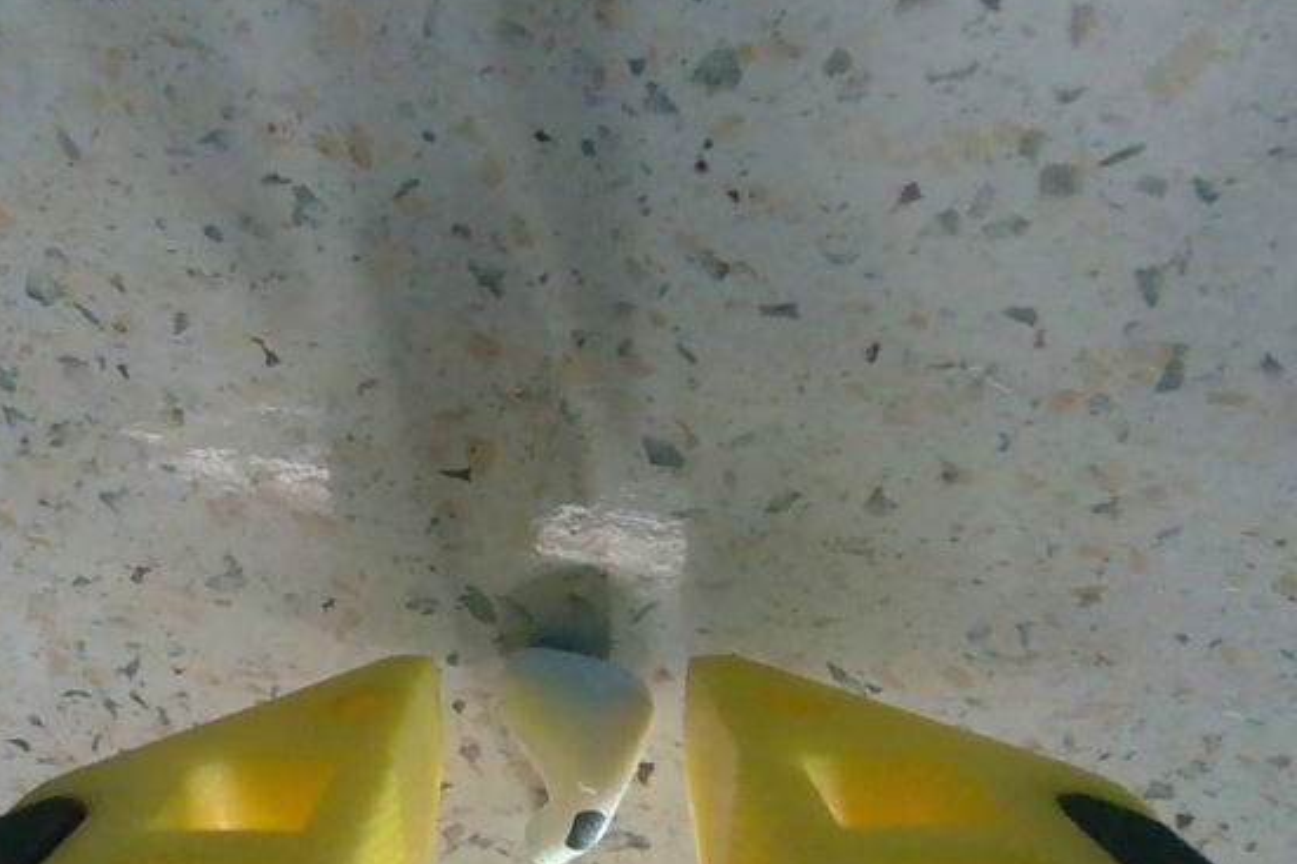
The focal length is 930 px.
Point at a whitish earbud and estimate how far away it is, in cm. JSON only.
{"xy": [584, 723], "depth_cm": 9.1}
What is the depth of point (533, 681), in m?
0.095
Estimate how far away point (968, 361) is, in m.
0.081
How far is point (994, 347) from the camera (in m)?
0.081
